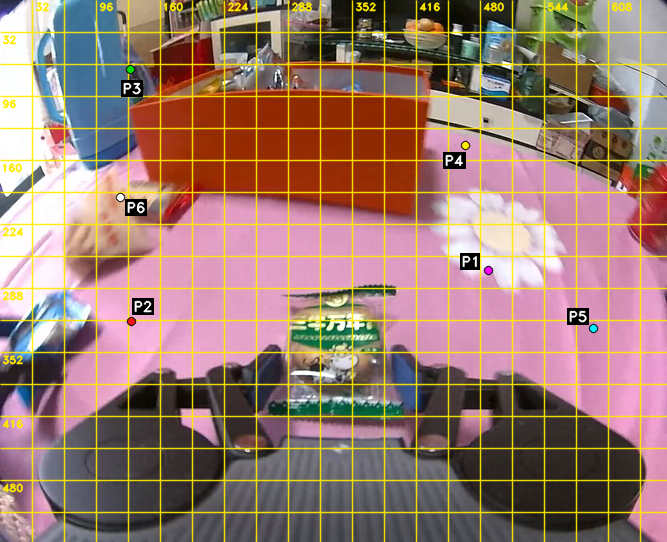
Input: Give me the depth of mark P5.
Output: Somewhere near 0.175 m.
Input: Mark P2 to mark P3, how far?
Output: 1.528 m or so.
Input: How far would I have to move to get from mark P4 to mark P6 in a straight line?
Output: My estimate is 0.413 m.
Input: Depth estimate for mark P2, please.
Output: Around 0.175 m.
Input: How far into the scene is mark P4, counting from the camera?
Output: Close to 0.380 m.
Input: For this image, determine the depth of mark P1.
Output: Somewhere near 0.214 m.
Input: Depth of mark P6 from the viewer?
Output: Close to 0.210 m.
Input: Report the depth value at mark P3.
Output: I'd estimate 0.947 m.
